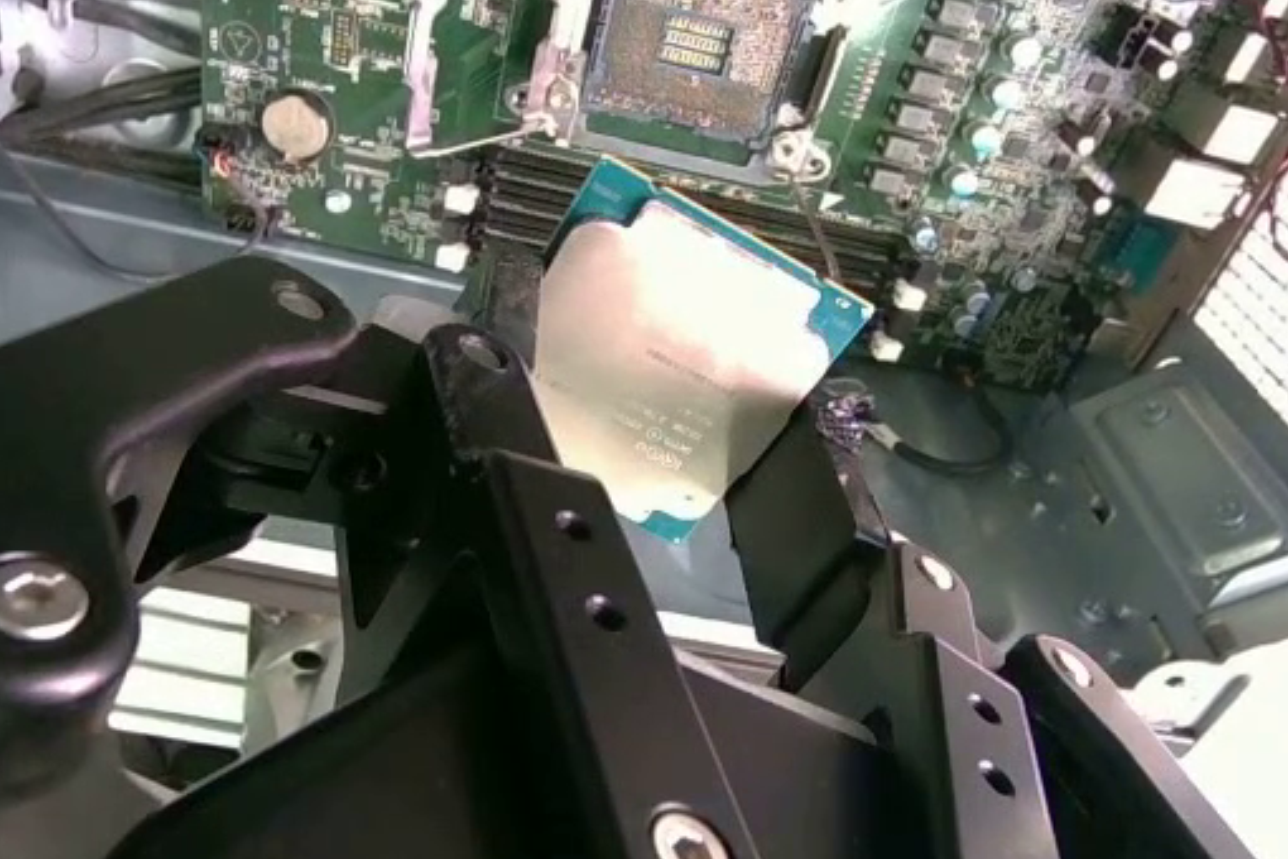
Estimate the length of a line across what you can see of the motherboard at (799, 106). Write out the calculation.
Real span ~ 31.5 cm
Edges: (205, 106), (1279, 106)
Span in pixels = 1279 - 205 = 1074 px
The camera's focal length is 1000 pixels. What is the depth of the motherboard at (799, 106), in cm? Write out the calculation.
Distance from the camera = focal length * real span / span in pixels = 1000 * 31.5 / 1074 = 29.3 cm
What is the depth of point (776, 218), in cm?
32.1
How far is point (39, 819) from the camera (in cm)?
6.0
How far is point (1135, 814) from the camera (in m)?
0.097
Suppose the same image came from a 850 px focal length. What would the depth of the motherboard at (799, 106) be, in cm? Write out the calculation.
Distance from the camera = focal length * real span / span in pixels = 850 * 31.5 / 1074 = 24.9 cm
